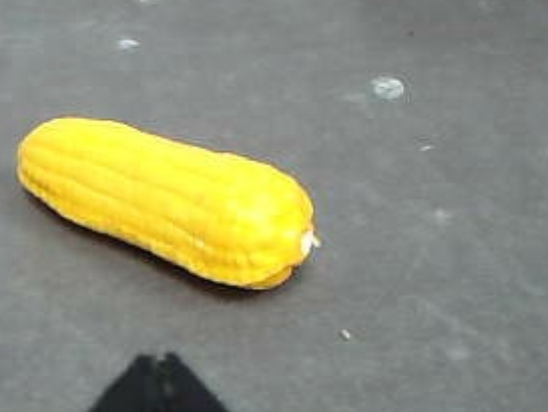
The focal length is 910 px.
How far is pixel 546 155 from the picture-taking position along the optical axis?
41.5 centimetres

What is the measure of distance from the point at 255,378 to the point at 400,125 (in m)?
0.182

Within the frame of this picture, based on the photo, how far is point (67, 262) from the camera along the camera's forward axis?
1.112 feet

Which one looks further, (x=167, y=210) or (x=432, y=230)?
(x=432, y=230)

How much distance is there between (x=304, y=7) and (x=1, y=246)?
0.277 m

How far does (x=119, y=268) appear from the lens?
0.336 metres

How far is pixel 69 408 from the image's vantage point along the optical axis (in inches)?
10.93

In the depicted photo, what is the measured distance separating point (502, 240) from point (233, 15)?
249mm

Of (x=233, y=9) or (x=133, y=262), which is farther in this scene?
(x=233, y=9)

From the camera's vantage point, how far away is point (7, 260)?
339 mm

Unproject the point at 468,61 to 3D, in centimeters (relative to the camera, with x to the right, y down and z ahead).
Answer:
(10.0, -7.5, 49.3)

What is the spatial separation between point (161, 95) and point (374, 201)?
0.136 meters

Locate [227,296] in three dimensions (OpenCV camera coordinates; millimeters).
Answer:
(-16, 32, 326)

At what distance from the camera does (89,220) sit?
1.114ft

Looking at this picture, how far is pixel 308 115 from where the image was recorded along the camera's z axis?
44.2cm

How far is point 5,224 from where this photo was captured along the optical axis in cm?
35.8

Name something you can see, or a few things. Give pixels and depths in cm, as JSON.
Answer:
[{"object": "corn", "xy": [169, 199], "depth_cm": 31.7}]
